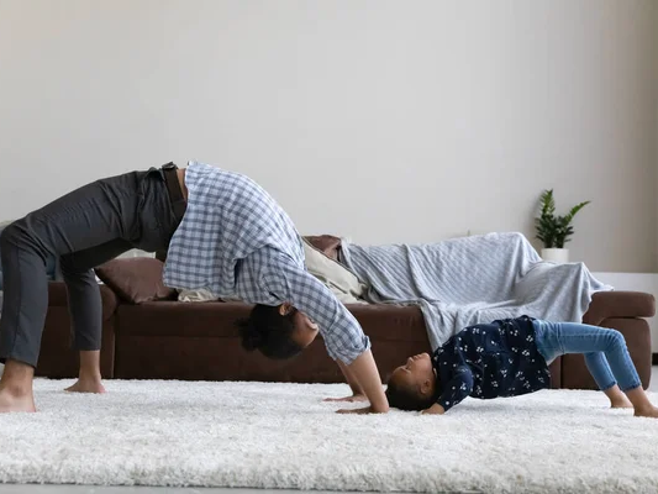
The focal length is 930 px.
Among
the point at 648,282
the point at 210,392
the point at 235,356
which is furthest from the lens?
the point at 648,282

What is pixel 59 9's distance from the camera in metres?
6.55

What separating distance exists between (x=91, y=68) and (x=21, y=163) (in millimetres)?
827

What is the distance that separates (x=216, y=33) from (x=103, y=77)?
852 millimetres

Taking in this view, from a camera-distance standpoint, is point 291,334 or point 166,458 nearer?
point 166,458

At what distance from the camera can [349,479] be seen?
5.43 ft

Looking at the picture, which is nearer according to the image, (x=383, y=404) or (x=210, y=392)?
(x=383, y=404)

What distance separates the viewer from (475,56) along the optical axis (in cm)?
656

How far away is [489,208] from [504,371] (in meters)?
3.74

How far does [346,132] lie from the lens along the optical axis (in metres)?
6.51

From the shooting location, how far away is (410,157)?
6498mm

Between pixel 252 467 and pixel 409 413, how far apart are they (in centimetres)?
104

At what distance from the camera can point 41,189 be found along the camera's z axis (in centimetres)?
652

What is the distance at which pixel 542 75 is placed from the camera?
6.54 meters

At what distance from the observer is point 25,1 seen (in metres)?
6.58

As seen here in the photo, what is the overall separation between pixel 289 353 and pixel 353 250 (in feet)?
7.02

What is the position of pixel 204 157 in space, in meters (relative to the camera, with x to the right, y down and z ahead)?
(-0.87, -0.62, 6.48)

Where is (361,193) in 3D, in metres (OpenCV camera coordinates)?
(0.22, -0.37, 6.47)

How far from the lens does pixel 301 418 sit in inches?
97.6

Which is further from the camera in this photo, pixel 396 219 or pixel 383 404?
pixel 396 219

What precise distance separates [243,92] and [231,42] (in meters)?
0.36

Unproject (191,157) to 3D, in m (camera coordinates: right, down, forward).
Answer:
(-0.95, -0.62, 6.48)

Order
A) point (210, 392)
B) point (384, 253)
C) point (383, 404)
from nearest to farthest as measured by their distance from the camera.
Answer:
point (383, 404) < point (210, 392) < point (384, 253)
